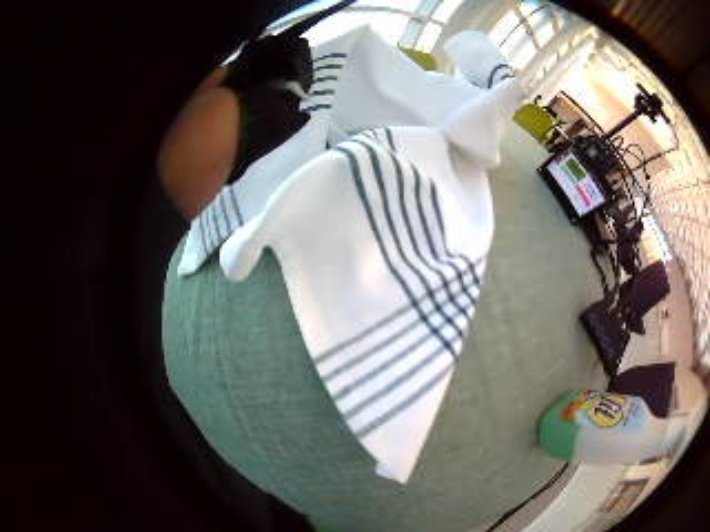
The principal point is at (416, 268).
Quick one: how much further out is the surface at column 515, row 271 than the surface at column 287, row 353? 0.070 metres
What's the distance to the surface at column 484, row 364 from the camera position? 0.117 metres
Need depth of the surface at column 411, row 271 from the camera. 0.117 metres
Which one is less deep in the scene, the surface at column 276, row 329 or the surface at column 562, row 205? the surface at column 276, row 329
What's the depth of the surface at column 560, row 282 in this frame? 0.173 metres
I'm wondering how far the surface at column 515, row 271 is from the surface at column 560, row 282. 0.082 metres
